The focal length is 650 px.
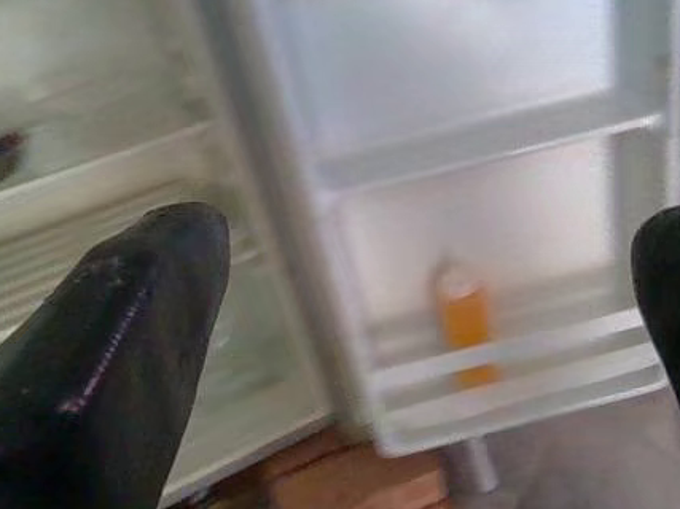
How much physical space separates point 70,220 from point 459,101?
2.084 feet

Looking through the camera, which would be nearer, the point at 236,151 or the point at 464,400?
the point at 236,151

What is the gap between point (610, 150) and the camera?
2.055ft

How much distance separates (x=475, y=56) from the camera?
1.851 feet

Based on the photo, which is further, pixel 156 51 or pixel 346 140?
pixel 156 51

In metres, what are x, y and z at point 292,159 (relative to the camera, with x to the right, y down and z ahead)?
(-0.040, -0.079, 0.541)

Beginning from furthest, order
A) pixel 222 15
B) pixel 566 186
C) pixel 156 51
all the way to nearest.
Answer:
pixel 156 51, pixel 566 186, pixel 222 15

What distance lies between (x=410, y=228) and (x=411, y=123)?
0.404 feet

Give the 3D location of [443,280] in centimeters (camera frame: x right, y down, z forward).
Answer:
(11.4, 2.9, 70.5)

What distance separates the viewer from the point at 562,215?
0.68 m

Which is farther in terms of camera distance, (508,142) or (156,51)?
(156,51)

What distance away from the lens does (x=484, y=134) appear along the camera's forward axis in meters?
0.59

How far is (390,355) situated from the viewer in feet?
2.38

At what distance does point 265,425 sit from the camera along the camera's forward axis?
2.987 ft

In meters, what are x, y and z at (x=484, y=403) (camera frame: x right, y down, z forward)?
(0.162, 0.166, 0.723)

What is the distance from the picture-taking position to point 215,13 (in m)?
0.52

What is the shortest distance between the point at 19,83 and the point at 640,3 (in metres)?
0.77

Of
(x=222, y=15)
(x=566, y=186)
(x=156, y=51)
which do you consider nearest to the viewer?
(x=222, y=15)

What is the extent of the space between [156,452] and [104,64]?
0.90 meters

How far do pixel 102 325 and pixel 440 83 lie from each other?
0.55 m

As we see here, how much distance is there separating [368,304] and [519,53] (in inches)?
12.07

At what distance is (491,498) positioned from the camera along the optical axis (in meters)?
1.00

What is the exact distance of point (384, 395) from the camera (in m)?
0.72
